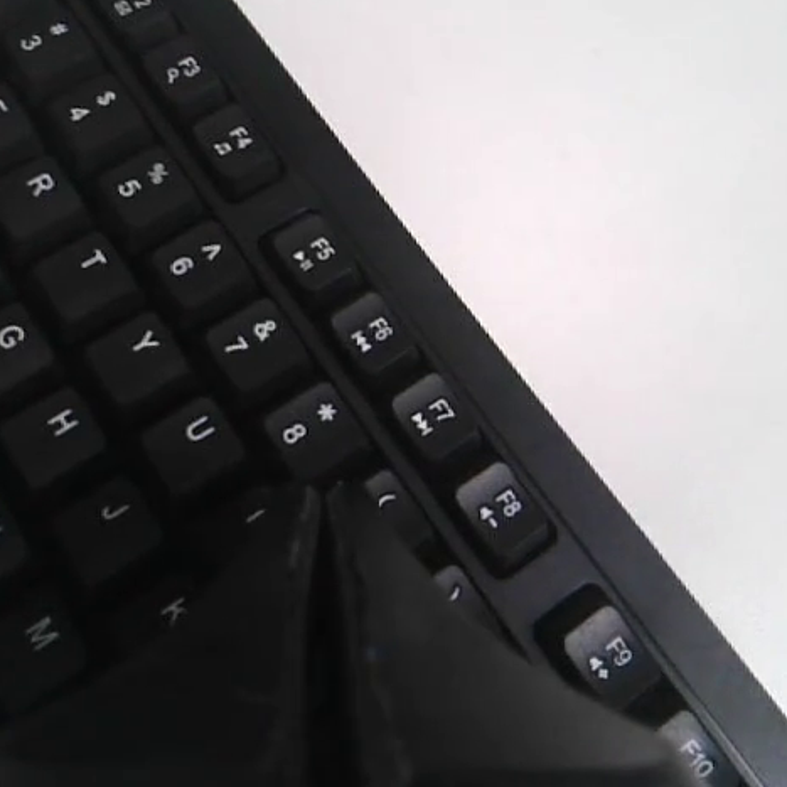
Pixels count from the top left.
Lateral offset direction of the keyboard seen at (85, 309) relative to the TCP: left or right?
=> Left
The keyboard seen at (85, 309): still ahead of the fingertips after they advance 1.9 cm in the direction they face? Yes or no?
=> Yes
